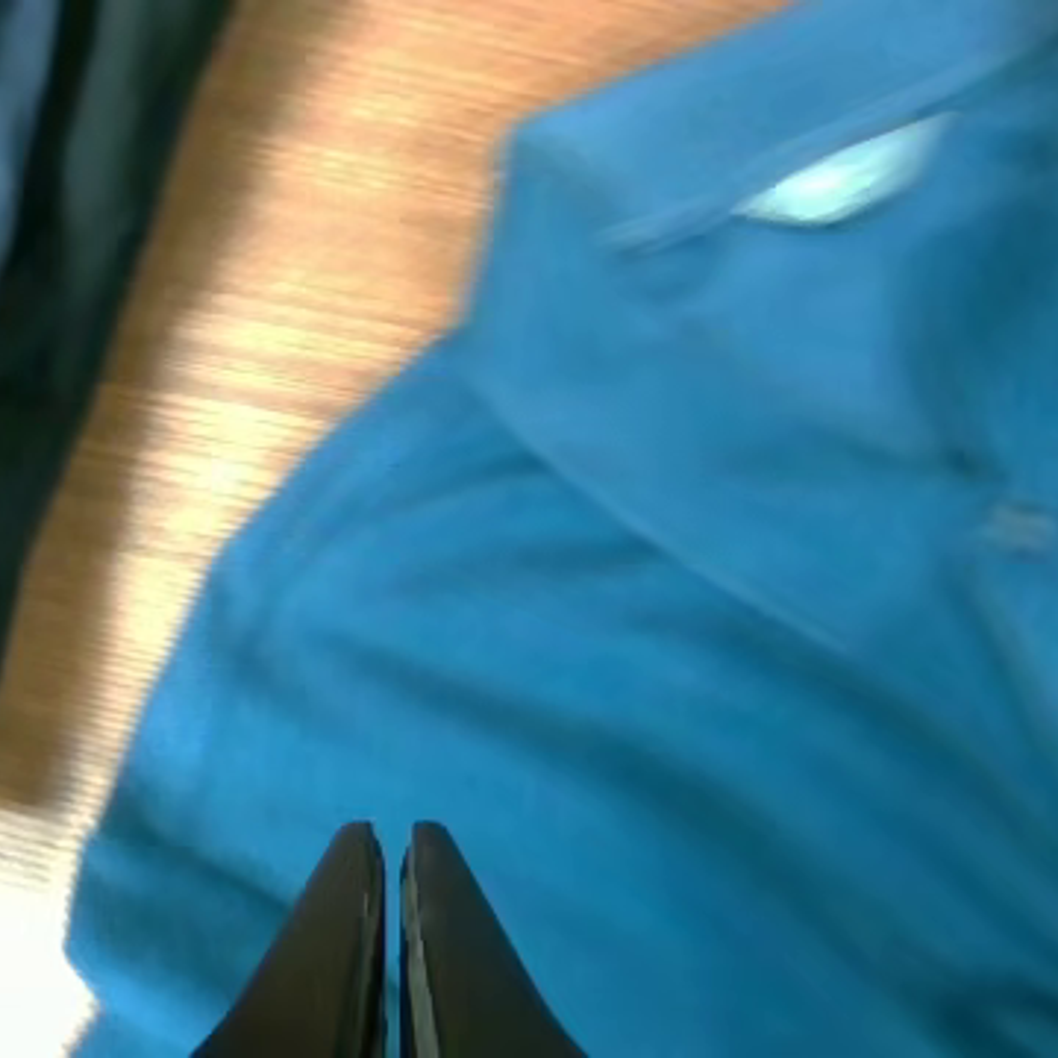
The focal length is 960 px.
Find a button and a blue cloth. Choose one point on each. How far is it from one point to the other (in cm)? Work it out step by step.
Button: pixel (1024, 530), depth ≈ 23.5 cm
Blue cloth: pixel (789, 592), depth ≈ 23.4 cm
Difference in the image plane ≈ 6.2 cm
Depth difference = 23.5 − 23.4 = 0.1 cm
Distance = √(difference in the image plane² + depth difference²) = √(6.2² + 0.1²) = 6.2 cm
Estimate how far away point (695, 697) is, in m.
0.233
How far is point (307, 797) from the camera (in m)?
0.230
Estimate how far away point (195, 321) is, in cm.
23.1
